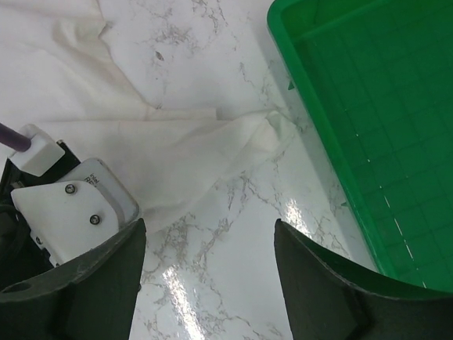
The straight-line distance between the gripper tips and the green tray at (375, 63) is 0.26 meters.
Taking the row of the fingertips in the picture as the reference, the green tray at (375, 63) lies above it.
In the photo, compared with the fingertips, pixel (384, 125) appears higher.
